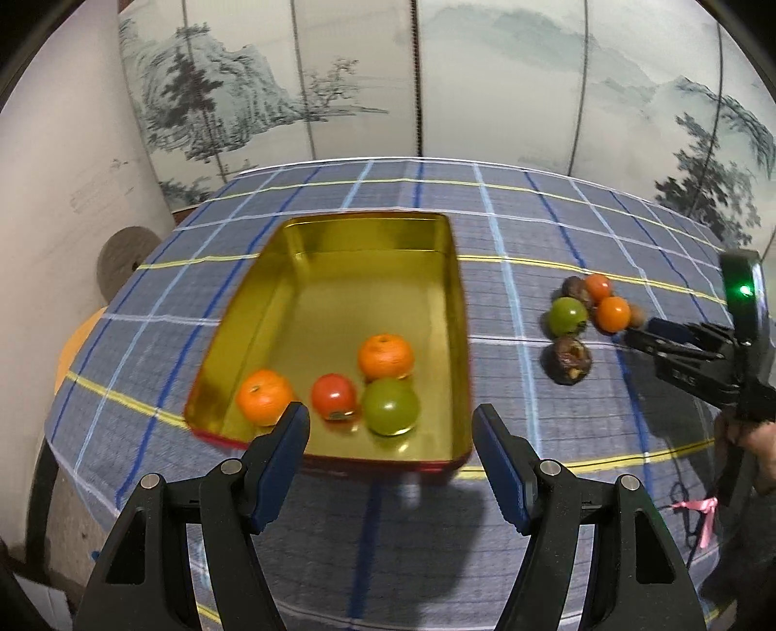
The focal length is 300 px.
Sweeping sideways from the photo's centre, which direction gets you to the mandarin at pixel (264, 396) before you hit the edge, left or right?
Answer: Left.
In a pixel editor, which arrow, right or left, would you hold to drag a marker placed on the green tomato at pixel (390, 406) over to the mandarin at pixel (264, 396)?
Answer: Left.
